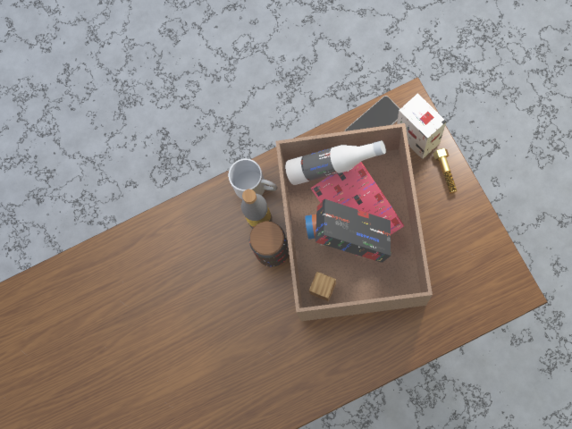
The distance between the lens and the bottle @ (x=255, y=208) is 6 feet.
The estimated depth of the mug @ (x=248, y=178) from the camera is 7 feet.
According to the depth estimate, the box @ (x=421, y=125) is 7 feet from the camera.
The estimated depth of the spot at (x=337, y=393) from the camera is 7 feet.
